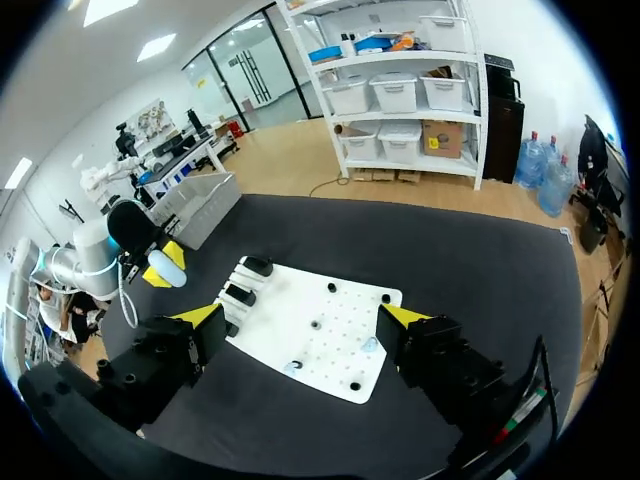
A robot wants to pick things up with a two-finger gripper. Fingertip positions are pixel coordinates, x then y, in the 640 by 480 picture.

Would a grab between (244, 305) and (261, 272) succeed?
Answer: No

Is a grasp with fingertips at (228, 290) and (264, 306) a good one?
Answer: Yes

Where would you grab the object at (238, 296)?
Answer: [[238, 308], [250, 287]]

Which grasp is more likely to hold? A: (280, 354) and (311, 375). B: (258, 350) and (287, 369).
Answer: A

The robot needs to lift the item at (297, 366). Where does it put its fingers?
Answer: [[285, 359], [303, 373]]

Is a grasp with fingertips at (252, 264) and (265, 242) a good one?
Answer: No

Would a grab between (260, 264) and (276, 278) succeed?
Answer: No

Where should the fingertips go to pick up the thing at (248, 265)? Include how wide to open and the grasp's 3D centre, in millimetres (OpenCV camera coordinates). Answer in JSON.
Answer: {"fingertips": [[242, 270], [283, 267]], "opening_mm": 86, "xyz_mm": [-80, 63, 360]}

